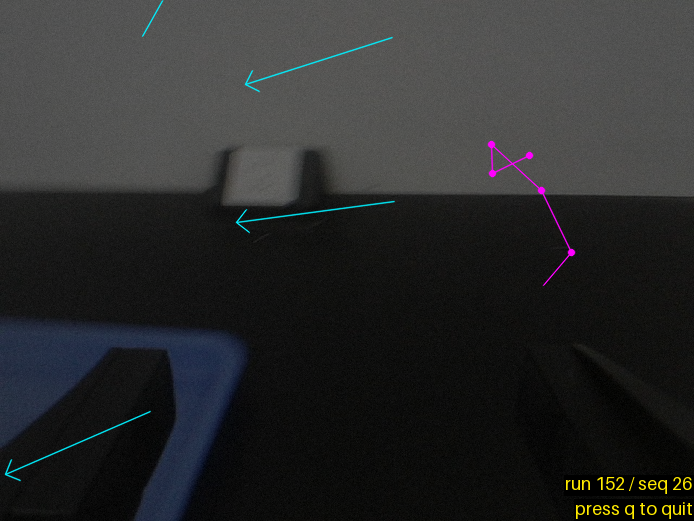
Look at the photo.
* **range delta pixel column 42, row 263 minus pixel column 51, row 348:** 17 cm
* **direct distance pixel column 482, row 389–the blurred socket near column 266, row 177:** 40 cm
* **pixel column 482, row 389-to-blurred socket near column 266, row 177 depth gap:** 27 cm
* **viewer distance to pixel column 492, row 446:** 39 cm
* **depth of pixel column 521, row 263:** 58 cm
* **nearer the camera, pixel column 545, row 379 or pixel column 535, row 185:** Pixel column 545, row 379
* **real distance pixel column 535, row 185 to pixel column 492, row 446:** 41 cm
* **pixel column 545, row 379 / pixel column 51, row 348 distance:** 49 cm
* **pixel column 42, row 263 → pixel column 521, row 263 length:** 56 cm
